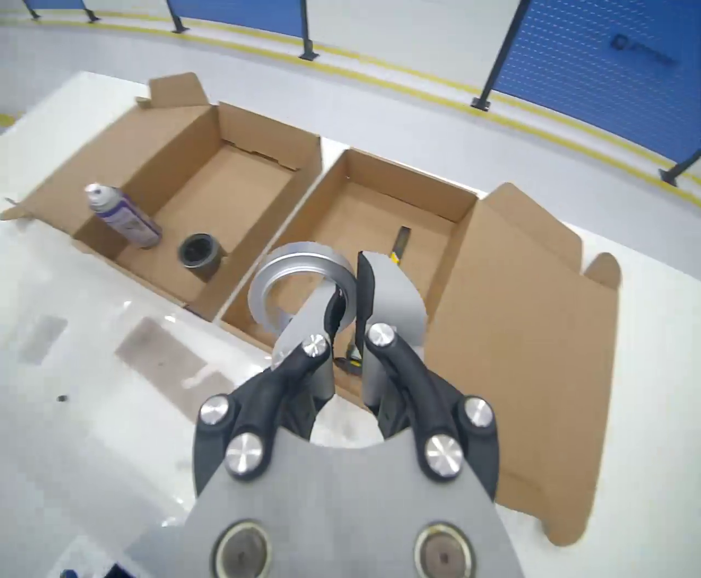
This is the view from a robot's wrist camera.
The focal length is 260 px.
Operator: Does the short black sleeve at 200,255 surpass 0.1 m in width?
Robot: Nope.
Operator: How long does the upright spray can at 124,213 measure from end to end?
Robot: Somewhere around 0.113 m.
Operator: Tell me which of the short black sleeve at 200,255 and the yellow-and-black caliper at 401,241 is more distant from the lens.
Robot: The yellow-and-black caliper is further.
